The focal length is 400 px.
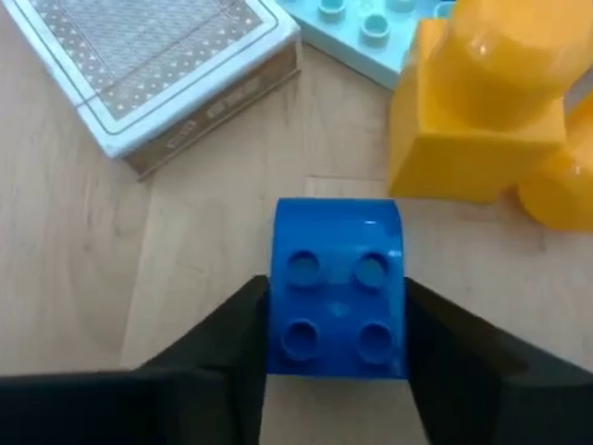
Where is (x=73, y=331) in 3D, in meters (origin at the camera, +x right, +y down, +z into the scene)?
(-0.059, 0.029, 0.105)

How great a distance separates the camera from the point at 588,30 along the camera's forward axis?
0.071m

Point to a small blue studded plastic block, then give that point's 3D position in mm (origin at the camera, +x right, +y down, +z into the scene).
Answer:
[337,303], at (10, 19, 92)

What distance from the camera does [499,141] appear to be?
8.7 centimetres

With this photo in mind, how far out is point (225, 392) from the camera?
0.058 metres

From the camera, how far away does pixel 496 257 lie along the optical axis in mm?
110

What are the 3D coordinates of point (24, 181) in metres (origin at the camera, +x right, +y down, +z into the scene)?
(-0.079, -0.012, 0.115)

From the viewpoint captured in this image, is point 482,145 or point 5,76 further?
point 5,76

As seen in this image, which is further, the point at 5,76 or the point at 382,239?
the point at 5,76

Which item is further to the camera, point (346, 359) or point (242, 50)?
point (242, 50)

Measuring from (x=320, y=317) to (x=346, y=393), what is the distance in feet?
0.083

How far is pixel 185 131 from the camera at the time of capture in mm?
115

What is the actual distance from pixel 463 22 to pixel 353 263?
5.4 cm

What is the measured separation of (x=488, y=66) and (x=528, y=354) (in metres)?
0.051

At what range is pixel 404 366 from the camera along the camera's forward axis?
90 mm

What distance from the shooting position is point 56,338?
0.105 meters

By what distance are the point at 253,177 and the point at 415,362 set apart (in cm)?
6.6

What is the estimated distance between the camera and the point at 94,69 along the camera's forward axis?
109 millimetres
